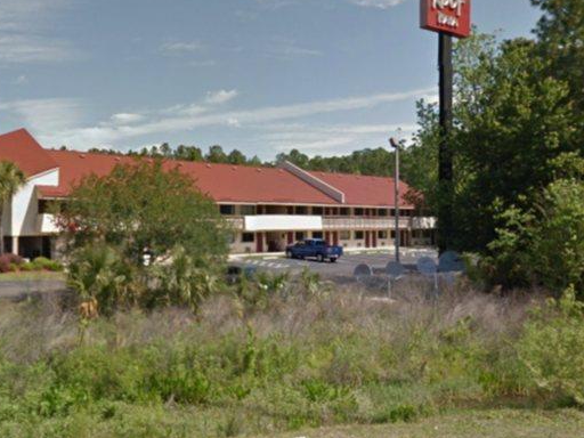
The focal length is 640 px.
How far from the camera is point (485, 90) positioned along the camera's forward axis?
26476 mm

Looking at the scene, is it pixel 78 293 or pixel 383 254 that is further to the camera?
pixel 383 254

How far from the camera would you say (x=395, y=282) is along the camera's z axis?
19373 mm

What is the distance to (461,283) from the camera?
1846 centimetres

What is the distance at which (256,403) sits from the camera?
942cm

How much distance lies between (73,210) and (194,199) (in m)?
4.76

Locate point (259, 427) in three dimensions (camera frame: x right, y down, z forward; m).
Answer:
(-0.42, 2.72, 8.33)

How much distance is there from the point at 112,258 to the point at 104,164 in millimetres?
30929

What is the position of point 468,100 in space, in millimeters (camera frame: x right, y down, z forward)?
(8282, -5546, 29913)

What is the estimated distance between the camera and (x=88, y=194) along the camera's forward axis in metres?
25.1

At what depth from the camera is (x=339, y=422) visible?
8.67m

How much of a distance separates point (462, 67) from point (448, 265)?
530 inches

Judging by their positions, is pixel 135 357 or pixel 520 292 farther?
pixel 520 292

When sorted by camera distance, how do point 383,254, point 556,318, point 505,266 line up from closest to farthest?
point 556,318 → point 505,266 → point 383,254

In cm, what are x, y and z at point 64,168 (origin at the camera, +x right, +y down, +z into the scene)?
(-1555, -347, 4355)

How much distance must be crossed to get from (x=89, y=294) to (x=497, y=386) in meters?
9.94

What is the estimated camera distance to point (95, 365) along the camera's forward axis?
10432 mm

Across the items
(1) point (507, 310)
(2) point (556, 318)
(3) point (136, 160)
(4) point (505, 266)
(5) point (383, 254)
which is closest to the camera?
(2) point (556, 318)

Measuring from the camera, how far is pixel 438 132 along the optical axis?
2420 centimetres

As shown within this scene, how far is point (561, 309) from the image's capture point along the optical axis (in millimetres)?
13103

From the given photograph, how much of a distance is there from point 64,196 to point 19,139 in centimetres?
798

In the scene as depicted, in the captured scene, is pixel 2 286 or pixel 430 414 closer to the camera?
pixel 430 414

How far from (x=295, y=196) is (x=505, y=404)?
46.3 meters
